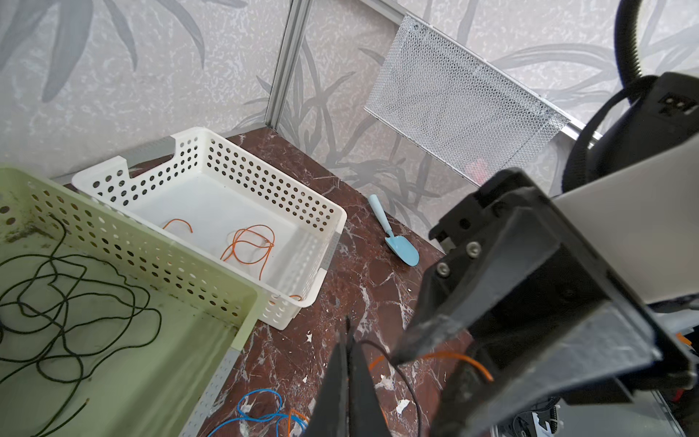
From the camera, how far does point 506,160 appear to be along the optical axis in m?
0.553

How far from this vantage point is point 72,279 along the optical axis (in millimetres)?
272

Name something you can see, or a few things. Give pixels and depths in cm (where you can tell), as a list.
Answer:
- green basket [151, 247]: 27.1 cm
- orange cable [454, 355]
- dark cable [397, 370]
- white basket [332, 227]
- blue trowel [397, 241]: 58.7 cm

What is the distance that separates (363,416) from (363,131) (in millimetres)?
685

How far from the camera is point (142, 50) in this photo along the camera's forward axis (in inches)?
14.85

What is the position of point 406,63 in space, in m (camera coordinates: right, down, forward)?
(0.128, -0.320, 0.542)

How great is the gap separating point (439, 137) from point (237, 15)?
49.2cm

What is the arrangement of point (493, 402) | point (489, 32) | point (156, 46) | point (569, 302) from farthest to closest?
point (489, 32), point (156, 46), point (569, 302), point (493, 402)

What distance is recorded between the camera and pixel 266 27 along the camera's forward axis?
561mm

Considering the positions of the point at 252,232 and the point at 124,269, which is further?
the point at 252,232

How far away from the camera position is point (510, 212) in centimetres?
10.8

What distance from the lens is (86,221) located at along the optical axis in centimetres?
26.8

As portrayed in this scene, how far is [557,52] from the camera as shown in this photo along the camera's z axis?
18.96 inches

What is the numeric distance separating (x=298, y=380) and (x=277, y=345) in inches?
1.87

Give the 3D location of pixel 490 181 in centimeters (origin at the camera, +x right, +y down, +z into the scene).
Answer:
(7.4, -1.7, 12.7)

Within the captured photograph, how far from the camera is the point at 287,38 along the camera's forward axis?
62.9cm

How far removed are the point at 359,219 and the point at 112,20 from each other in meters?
0.508

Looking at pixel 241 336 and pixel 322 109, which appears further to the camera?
pixel 322 109
